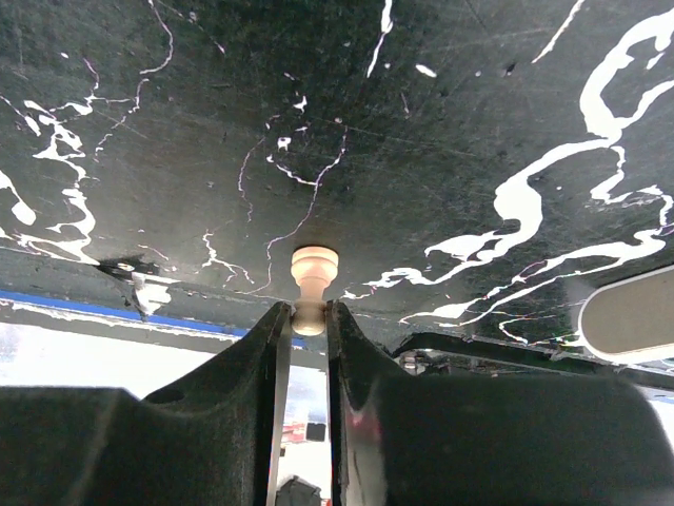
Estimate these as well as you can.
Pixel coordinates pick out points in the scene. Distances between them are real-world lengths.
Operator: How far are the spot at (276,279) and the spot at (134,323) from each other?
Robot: approximately 0.109 m
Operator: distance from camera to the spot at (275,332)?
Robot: approximately 0.118 m
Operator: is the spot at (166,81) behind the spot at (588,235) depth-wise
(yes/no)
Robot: no
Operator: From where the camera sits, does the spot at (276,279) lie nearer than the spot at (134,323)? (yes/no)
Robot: yes
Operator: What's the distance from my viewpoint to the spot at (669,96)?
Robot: approximately 0.086 m
